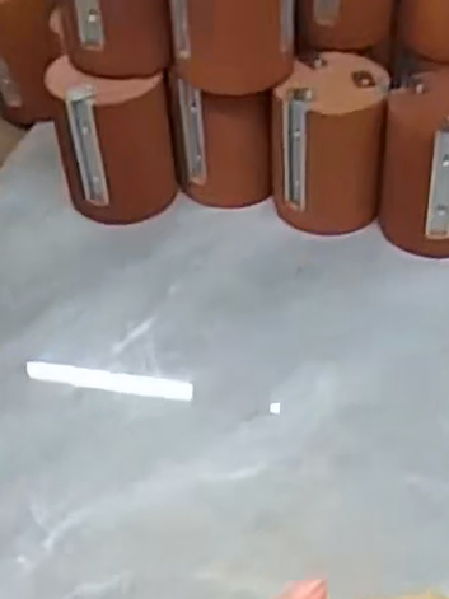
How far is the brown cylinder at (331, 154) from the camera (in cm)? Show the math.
Edge pixels: (336, 51), (315, 234)
Actual size ≈ 12.9 cm
Size in pixels = √((336 - 315)² + (234 - 51)²) = 184 px
Focal length ≈ 910 px
Depth = focal length × actual size / size in pixels = 910 × 12.9 / 184 = 63.8 cm
